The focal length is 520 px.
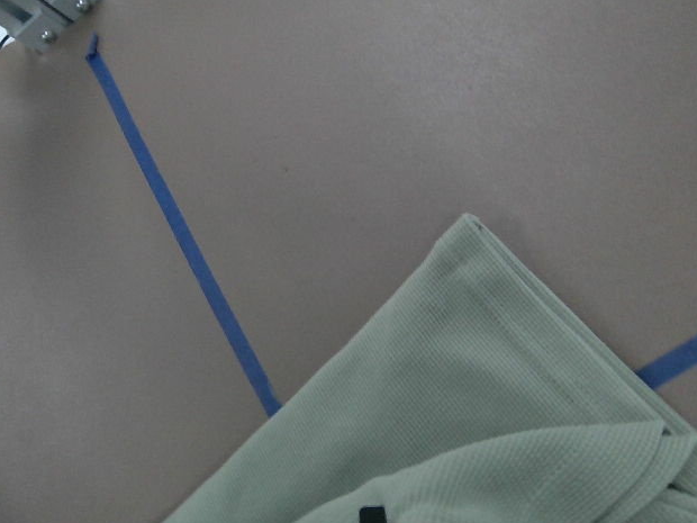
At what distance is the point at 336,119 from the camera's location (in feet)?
0.949

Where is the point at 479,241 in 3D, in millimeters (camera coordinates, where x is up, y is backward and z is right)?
(9, -244, 61)

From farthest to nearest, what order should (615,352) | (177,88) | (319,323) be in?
(177,88), (319,323), (615,352)

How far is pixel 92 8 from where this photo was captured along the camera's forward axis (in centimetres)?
35.9

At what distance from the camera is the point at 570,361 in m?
0.228

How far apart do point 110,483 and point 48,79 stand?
0.272 metres

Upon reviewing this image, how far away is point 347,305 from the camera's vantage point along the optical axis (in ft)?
0.882

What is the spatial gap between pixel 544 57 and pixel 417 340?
15.5 centimetres

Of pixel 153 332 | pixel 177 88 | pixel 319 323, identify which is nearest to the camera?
pixel 319 323

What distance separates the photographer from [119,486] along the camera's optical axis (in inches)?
11.41

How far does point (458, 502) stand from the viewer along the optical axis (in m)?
0.210

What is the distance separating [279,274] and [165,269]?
0.074 metres

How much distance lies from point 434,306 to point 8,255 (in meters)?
0.286

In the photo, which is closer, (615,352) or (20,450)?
(615,352)

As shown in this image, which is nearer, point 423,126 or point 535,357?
point 535,357

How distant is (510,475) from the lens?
211mm

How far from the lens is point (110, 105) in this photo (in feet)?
1.121

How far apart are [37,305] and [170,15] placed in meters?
0.206

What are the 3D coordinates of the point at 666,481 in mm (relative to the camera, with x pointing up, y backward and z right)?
(-87, -203, 125)

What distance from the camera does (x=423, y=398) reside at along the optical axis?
0.247 metres

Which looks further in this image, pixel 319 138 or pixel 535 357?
pixel 319 138

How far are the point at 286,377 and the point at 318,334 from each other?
0.092 ft

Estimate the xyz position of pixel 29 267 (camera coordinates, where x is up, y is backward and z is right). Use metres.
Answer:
(-0.004, -0.339, -0.208)
